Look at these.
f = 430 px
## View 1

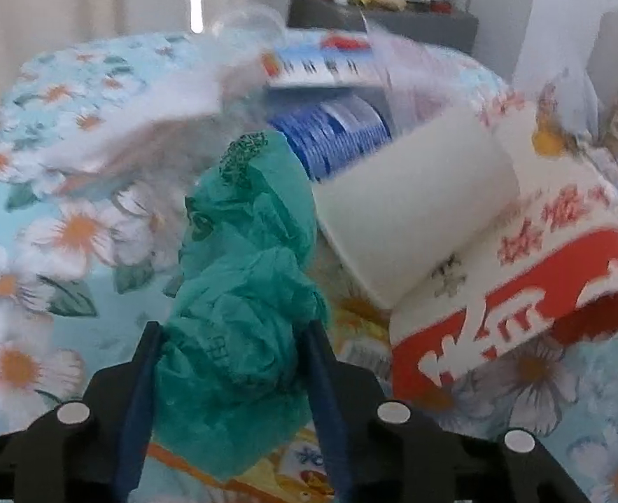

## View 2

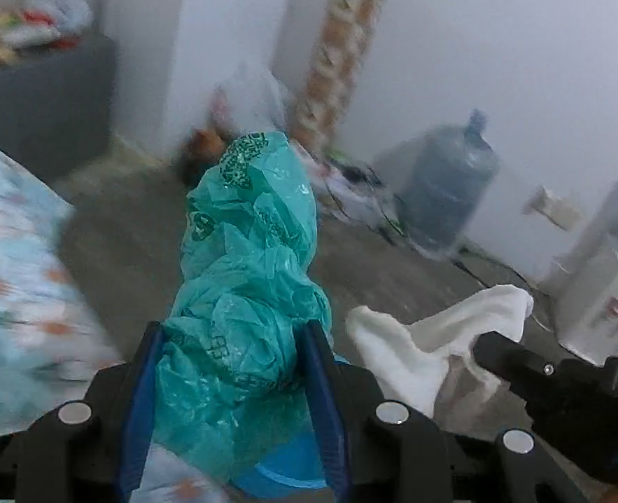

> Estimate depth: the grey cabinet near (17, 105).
about 82.1cm
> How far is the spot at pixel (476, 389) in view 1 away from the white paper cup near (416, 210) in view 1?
about 9.5cm
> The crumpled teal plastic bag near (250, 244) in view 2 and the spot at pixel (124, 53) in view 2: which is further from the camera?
the spot at pixel (124, 53) in view 2
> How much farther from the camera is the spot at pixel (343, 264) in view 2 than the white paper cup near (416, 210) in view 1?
106.8cm
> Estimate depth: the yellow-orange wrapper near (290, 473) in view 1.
about 14.4cm
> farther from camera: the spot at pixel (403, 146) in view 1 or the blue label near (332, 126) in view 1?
the blue label near (332, 126) in view 1
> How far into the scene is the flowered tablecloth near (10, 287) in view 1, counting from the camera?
about 18.9cm
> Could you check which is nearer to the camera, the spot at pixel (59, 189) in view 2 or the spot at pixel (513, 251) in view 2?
the spot at pixel (59, 189) in view 2
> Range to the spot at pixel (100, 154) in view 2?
about 123.0cm
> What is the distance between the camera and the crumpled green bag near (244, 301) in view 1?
about 11.0cm
